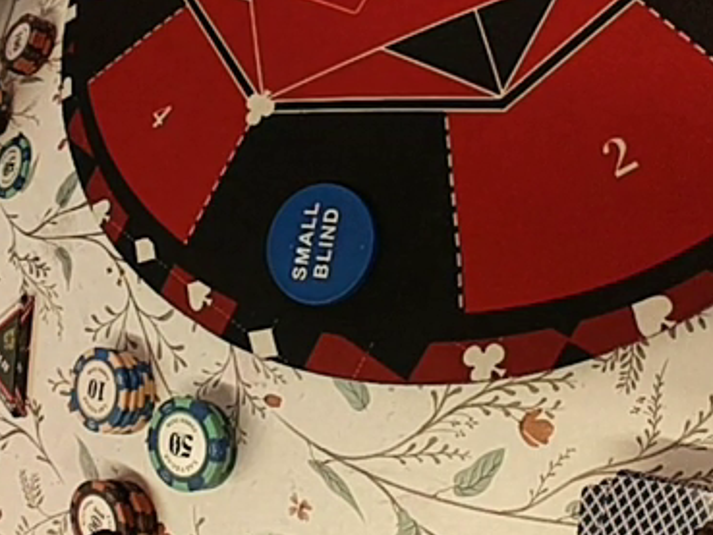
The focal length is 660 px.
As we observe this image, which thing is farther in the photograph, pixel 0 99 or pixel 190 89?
pixel 0 99

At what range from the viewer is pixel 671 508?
172 mm

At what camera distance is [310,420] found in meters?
0.255

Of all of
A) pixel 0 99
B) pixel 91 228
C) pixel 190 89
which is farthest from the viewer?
pixel 0 99

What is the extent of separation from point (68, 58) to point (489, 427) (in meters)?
0.322

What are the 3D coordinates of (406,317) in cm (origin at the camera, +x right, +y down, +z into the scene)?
(1.8, 1.8, 24.0)

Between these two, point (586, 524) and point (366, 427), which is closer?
point (586, 524)

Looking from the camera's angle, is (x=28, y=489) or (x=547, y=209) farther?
(x=28, y=489)

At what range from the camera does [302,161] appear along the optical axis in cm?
27.3

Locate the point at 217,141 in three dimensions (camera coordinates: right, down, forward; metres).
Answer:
(-0.064, -0.057, 0.296)

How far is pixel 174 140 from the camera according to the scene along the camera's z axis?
1.014 ft

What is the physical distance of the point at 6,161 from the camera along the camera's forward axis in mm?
376

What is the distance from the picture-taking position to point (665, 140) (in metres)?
0.207

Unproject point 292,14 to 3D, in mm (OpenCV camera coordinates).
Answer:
(-31, -117, 290)

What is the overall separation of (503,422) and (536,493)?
0.091ft

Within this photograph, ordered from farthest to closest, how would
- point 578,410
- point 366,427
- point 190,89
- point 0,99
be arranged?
point 0,99
point 190,89
point 366,427
point 578,410

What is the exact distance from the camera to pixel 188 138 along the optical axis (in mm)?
304

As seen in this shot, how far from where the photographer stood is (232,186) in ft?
0.942

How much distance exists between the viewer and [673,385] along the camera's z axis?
0.197m

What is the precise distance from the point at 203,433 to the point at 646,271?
0.585ft

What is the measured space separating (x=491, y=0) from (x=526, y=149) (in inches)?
2.62

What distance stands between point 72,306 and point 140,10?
168 millimetres

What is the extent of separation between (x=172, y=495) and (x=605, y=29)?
0.266 meters
